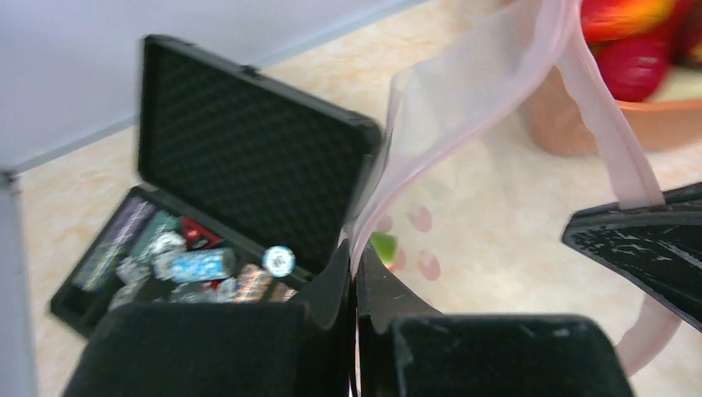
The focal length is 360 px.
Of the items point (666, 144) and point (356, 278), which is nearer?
point (356, 278)

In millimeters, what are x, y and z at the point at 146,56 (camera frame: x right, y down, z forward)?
(-268, -181, 451)

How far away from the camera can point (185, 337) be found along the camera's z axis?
0.105ft

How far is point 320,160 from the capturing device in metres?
0.426

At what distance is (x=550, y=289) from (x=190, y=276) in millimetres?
473

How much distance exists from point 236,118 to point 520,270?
42.7cm

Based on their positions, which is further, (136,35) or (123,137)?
(123,137)

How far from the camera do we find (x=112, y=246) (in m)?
0.490

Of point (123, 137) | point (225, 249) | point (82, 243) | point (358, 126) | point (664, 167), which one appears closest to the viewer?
point (358, 126)

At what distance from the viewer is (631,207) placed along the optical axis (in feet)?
0.450

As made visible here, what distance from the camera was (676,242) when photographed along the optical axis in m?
0.125

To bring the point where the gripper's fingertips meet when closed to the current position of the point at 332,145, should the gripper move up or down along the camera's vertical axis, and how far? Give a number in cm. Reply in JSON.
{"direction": "up", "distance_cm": 8.0}

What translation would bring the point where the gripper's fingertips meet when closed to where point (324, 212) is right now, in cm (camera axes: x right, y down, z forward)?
(-4.1, -0.3, 29.7)

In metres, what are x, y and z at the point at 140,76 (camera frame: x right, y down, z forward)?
(-0.284, -0.160, 0.465)

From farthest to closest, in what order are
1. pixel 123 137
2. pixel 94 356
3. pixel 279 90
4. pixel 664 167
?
pixel 123 137, pixel 664 167, pixel 279 90, pixel 94 356

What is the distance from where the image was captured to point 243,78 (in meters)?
0.411

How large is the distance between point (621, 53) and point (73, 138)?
82.6 centimetres

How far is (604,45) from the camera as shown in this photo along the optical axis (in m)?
0.380

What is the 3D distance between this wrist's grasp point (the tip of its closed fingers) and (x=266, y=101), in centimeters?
32.4

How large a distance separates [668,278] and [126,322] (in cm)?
17.2

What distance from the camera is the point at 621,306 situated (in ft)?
1.507

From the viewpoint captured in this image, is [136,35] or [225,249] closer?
[225,249]

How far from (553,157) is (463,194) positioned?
0.147 m

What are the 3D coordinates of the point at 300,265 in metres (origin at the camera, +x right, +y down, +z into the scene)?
(-0.073, 0.087, 0.462)

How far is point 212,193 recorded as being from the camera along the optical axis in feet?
1.657

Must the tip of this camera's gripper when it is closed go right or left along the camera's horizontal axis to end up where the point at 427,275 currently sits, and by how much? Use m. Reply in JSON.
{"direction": "right", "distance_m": 0.099}

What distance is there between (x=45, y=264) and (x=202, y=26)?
0.454 m
